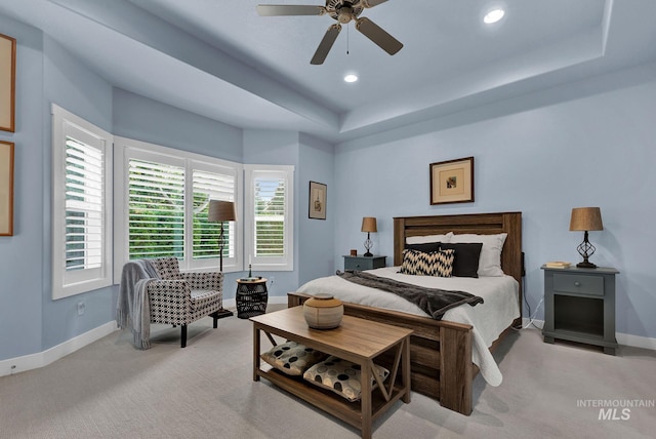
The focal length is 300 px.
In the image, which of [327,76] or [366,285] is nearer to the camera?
[366,285]

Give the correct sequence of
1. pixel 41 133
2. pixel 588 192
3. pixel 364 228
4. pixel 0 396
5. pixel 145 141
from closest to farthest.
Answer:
pixel 0 396, pixel 41 133, pixel 588 192, pixel 145 141, pixel 364 228

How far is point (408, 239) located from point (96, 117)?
13.5 feet

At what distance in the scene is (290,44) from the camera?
318cm

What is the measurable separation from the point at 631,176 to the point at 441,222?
1.98 m

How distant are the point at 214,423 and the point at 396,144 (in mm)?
4298

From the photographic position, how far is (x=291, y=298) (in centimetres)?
304

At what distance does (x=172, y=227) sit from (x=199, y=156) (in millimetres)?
1092

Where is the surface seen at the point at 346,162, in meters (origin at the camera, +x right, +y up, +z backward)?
(0.35, 1.05, -5.54)

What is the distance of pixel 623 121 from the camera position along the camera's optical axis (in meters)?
3.13

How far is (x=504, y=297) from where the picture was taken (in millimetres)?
2852

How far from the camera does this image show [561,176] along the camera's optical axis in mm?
3451

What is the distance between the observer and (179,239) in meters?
4.20

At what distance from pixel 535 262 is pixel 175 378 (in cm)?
395

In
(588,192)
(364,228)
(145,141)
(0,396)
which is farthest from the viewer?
(364,228)

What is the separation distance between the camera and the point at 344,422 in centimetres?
186

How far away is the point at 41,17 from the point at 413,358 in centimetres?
398

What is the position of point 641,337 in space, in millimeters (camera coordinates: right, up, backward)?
(3114, -1177, -2996)

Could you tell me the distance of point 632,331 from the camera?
3.05m

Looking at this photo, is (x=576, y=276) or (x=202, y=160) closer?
(x=576, y=276)

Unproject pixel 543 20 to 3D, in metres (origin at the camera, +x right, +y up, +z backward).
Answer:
(2.02, 1.86, -2.82)

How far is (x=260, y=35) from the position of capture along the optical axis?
3041mm

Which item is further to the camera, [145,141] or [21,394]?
[145,141]
